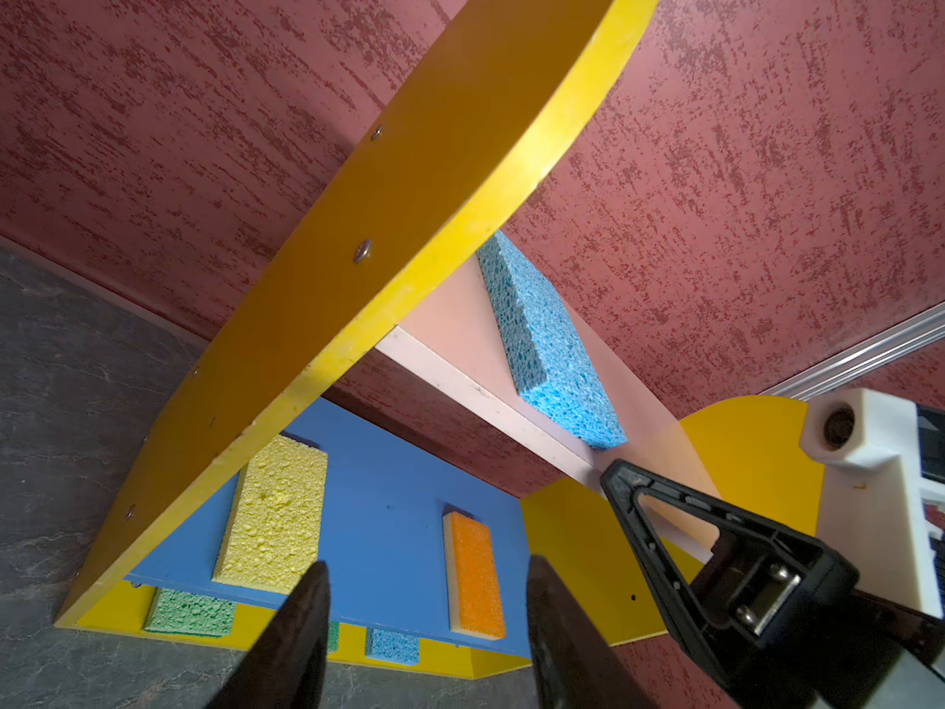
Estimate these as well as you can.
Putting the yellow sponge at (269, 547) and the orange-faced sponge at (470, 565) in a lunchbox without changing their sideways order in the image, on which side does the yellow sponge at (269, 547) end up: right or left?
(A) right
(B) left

B

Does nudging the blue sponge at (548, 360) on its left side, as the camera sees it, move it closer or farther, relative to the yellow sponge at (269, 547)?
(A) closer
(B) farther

B

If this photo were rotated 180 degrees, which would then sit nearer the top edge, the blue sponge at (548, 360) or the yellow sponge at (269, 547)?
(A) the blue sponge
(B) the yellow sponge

B

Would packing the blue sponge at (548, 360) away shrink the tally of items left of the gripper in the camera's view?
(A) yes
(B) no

B

